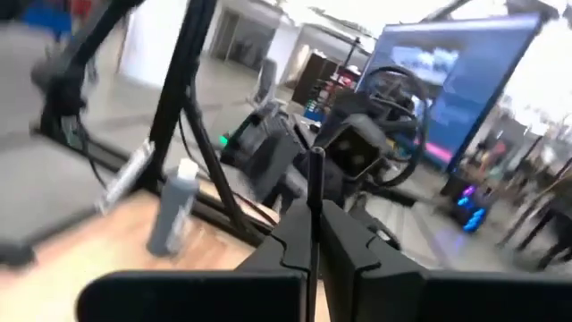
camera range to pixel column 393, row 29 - 116.4 cm
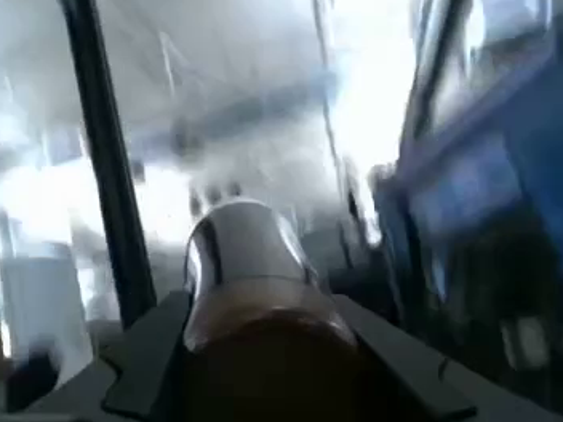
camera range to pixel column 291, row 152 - 404.4 cm
